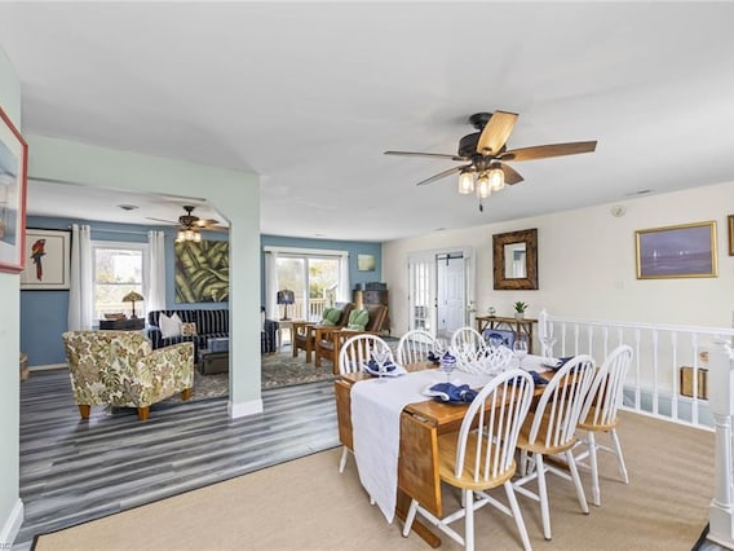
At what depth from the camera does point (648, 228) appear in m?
4.50

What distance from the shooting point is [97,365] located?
3445mm

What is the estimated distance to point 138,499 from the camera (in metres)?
2.27

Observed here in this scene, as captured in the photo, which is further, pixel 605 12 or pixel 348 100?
pixel 348 100

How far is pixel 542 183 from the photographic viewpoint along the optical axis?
154 inches

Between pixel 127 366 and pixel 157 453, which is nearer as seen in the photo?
pixel 157 453

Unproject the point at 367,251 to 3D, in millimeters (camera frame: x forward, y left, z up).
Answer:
(9285, -33, 613)

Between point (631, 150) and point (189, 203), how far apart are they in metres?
4.96

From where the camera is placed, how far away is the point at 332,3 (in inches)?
56.6

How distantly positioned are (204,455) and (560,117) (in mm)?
3524

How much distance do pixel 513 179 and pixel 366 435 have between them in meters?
2.08

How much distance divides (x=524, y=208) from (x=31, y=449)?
5.88 metres

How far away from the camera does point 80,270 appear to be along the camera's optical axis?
5917 mm

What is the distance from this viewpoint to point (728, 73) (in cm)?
188

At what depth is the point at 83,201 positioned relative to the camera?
480cm

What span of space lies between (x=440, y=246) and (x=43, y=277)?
6839 millimetres

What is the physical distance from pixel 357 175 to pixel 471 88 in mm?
1804

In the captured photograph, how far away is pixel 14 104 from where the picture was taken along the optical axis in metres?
1.97

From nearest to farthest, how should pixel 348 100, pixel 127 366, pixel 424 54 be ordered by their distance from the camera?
pixel 424 54
pixel 348 100
pixel 127 366

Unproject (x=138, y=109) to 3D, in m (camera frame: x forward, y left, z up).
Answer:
(2.36, 1.44, 1.06)

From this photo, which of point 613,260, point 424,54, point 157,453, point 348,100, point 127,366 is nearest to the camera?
point 424,54

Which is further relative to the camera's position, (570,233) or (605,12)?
(570,233)

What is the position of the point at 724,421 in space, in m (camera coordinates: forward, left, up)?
(1.79, -1.81, -0.74)
